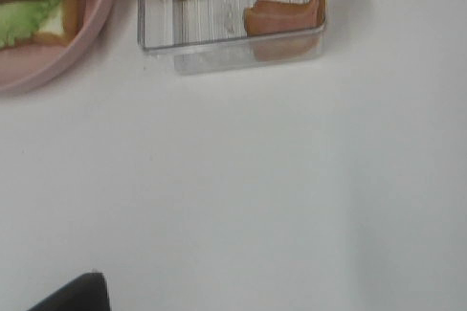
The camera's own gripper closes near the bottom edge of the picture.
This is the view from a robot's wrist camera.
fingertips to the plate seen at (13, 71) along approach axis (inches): 11.5
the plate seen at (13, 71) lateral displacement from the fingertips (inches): left 8.4
